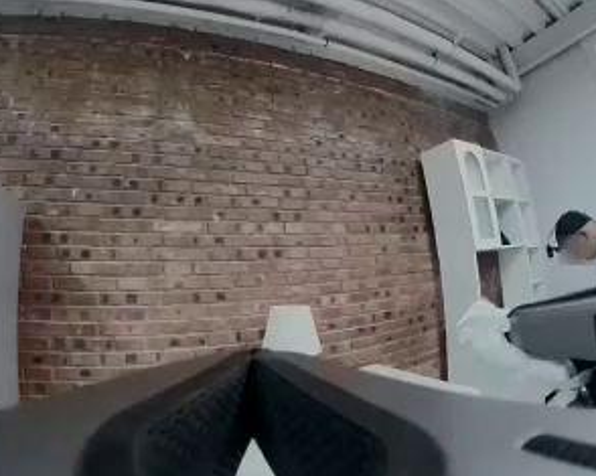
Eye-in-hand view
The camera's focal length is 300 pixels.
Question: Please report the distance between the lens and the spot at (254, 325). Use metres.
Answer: 1.272 metres

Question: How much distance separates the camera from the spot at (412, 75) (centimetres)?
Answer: 207.8 centimetres

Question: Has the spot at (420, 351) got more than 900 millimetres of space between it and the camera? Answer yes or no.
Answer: yes

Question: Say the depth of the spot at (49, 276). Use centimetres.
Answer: 90.1 centimetres

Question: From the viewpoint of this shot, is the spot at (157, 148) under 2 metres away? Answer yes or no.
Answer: yes

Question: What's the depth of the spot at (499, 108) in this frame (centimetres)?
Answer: 260.1 centimetres

